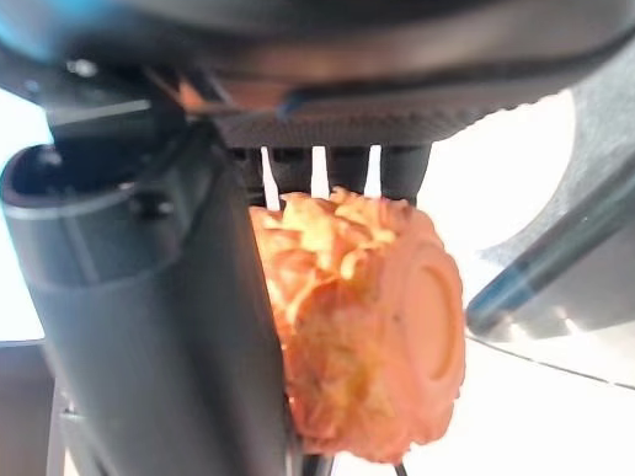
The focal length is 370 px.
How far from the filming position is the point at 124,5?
0.133 ft

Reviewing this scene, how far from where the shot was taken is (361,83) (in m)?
0.050

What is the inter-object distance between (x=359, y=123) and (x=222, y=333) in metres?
0.047

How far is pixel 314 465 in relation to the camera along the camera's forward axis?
0.084 meters

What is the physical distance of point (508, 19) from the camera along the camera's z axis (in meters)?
0.044

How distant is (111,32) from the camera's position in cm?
4.3

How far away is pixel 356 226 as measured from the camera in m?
0.096

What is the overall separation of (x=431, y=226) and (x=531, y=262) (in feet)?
0.784

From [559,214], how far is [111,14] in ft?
1.063

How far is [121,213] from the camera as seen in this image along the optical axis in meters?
0.039

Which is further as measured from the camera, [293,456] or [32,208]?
[293,456]

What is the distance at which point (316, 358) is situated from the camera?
0.263ft

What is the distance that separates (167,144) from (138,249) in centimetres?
1.4

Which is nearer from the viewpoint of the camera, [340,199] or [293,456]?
[293,456]

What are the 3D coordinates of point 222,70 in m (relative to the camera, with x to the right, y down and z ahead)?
(-0.012, -0.021, 0.048)

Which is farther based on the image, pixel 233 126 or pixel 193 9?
pixel 233 126

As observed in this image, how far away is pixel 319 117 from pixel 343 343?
1.87 inches

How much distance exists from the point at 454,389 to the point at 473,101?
7.8 centimetres

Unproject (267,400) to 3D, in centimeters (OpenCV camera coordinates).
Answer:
(-0.8, 2.7, 6.1)

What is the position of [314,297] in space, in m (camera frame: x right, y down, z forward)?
(-0.001, 0.013, 0.085)

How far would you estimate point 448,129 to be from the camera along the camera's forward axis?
0.247 ft

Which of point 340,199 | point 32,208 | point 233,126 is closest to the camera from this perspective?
point 32,208

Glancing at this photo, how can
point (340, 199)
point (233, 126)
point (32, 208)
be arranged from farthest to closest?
point (340, 199) → point (233, 126) → point (32, 208)
